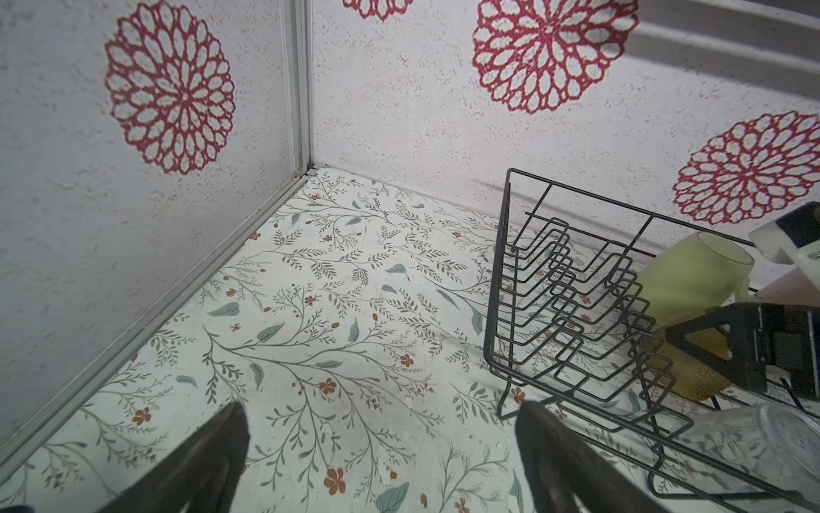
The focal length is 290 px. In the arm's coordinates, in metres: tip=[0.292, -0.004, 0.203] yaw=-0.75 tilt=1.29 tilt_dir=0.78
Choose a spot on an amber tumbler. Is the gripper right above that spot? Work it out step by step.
Amber tumbler: at (692, 377)
Going straight down, the gripper lands: below the picture
Offset right in the picture ≈ 0.355 m
Offset up in the picture ≈ 0.101 m
Picture right, in the arm's axes = (cos(yaw), sin(yaw)) = (cos(-0.75), sin(-0.75)) = (0.732, -0.682)
Picture up, in the arm's axes = (-sin(yaw), cos(yaw)) = (0.682, 0.732)
Move = offset right × picture right + offset up × picture up = 0.355 × (0.732, -0.682) + 0.101 × (0.682, 0.732) = (0.329, -0.168) m
Target = tip + move = (0.292, -0.004) + (0.329, -0.168) = (0.621, -0.172) m
Distance to move = √(0.329² + (-0.168)²) = 0.369 m
Lined up (within 0.02 m)? 0.369 ≥ 0.02, so no
